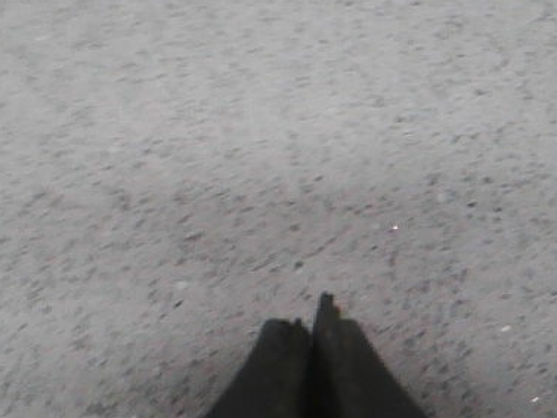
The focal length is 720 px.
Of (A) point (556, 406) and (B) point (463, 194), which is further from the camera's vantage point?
(B) point (463, 194)

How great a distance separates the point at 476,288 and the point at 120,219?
0.412 feet

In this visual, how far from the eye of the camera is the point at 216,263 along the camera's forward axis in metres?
0.25

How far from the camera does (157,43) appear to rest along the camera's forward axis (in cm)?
27.5

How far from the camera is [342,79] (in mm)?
269

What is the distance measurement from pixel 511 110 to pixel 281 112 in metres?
0.09

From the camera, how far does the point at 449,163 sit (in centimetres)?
25.8

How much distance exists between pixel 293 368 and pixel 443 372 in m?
0.15

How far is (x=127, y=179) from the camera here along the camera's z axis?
0.855 feet

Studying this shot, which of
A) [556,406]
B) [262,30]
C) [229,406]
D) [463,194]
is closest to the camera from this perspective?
[229,406]

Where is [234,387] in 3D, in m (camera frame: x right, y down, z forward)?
(-0.006, 0.023, 0.095)

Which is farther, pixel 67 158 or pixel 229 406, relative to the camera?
pixel 67 158

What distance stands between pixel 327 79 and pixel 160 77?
62 mm

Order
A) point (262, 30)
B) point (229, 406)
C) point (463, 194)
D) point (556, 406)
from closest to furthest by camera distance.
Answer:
1. point (229, 406)
2. point (556, 406)
3. point (463, 194)
4. point (262, 30)

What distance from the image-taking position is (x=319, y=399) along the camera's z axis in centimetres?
10.7

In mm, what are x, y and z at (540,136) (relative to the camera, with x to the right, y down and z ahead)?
(95, -26, 259)

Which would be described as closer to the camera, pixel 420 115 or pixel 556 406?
pixel 556 406

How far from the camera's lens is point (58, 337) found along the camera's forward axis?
246mm

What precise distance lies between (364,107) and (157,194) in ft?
0.27

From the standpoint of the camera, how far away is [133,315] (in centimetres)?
24.7

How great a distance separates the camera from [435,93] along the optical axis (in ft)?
0.87

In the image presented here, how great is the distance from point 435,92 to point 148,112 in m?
0.11

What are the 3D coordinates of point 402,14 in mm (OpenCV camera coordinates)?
(47, -74, 275)
